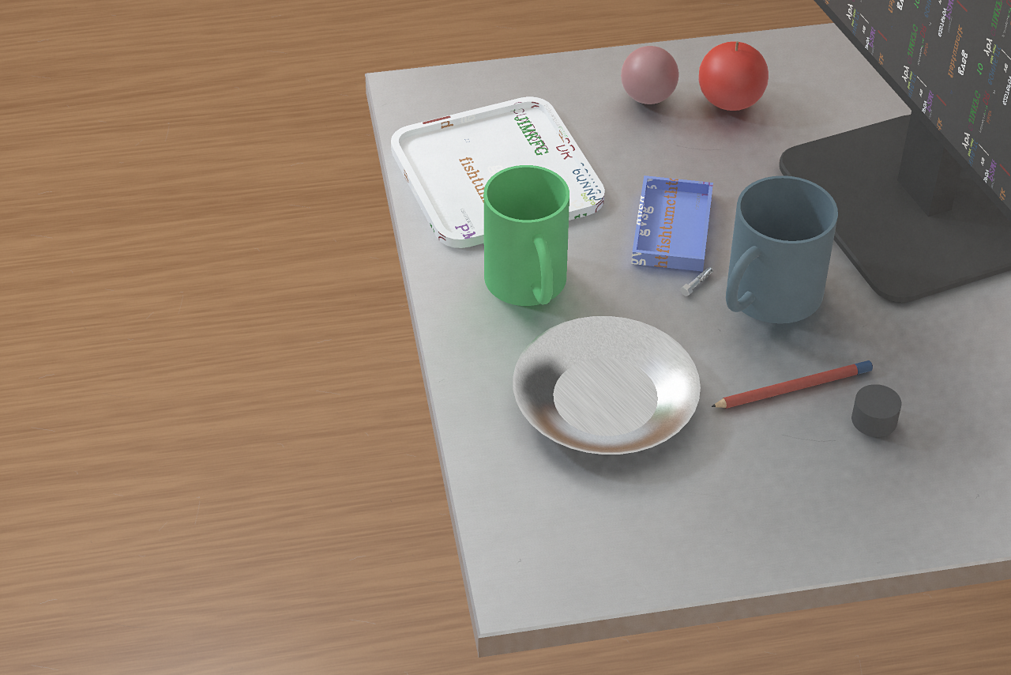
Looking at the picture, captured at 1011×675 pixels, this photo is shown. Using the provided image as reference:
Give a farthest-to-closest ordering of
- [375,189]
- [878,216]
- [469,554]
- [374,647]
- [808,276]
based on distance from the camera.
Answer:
[375,189] → [374,647] → [878,216] → [808,276] → [469,554]

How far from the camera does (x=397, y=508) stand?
2.42 m

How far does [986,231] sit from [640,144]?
1.107 feet

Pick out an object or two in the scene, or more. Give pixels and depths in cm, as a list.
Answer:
- bolt [695,282]: 165.1 cm
- plate [606,385]: 157.0 cm

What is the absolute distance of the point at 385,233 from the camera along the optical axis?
2.78 metres

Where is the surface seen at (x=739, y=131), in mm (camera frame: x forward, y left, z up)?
(1807, -228, 201)

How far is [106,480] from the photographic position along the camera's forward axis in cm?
245.1

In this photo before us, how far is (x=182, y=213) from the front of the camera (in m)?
2.81

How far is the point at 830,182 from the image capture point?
68.51 inches

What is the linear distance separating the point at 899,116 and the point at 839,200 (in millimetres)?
155

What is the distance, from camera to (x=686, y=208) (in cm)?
172.6

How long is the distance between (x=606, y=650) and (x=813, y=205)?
2.717 feet

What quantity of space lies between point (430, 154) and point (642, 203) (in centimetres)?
21.5

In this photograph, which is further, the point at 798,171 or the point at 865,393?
the point at 798,171

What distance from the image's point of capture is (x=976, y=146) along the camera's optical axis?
1578mm

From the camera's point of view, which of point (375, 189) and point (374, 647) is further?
point (375, 189)

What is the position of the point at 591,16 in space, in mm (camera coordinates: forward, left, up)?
(3159, -147, 546)

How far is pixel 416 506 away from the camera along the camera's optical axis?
7.949ft
